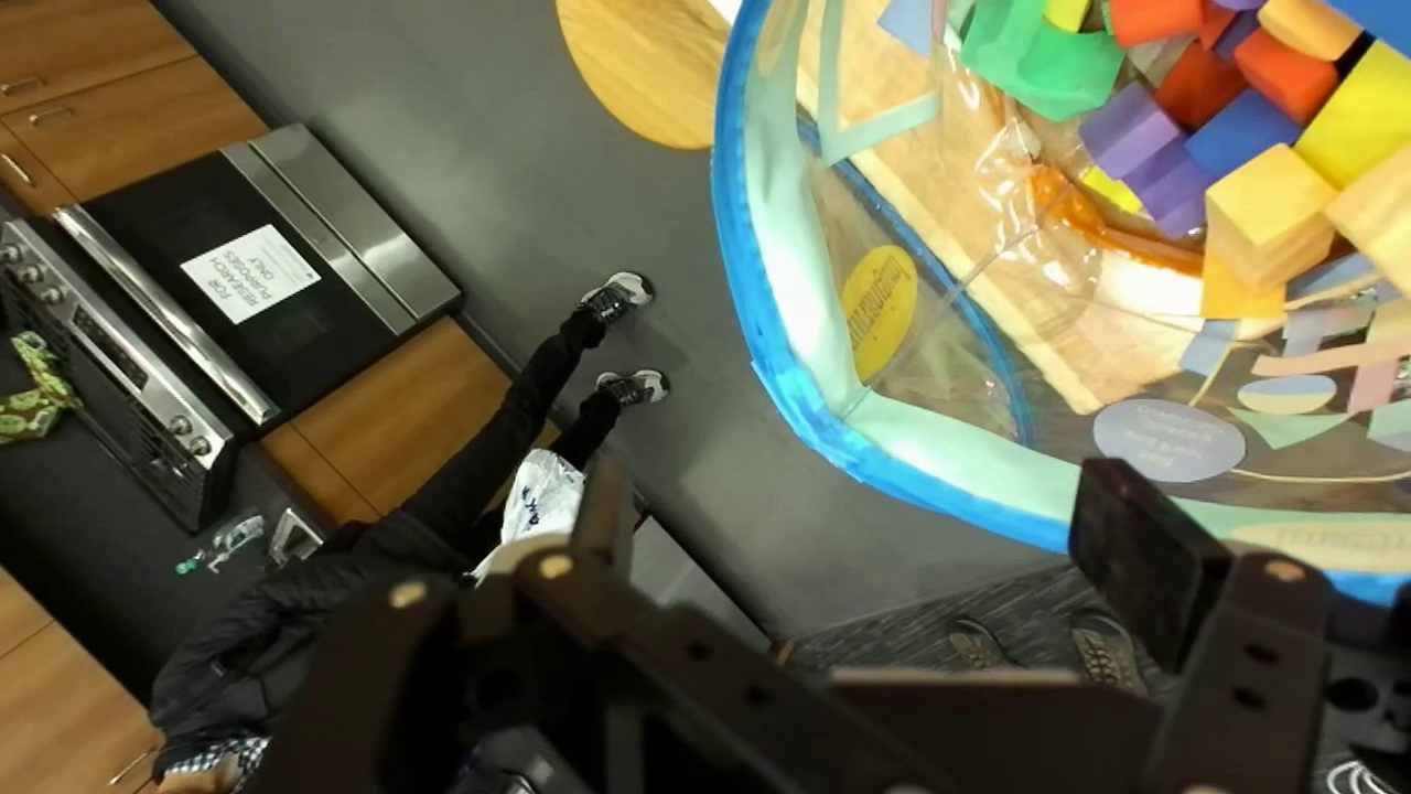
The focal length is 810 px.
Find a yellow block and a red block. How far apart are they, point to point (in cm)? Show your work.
Yellow block: at (1359, 130), depth ~ 34.6 cm
Red block: at (1295, 78), depth ~ 35.1 cm
Difference across the image ~ 3.4 cm
Depth difference = 35.1 - 34.6 = 0.5 cm
Total distance = sqrt(difference across the image**2 + depth difference**2) = sqrt(3.4**2 + 0.5**2) = 3.4 cm
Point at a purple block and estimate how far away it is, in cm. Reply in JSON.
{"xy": [1129, 128], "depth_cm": 41.4}
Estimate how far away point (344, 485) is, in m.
2.192
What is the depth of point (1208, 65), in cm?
41.6
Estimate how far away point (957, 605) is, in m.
2.238
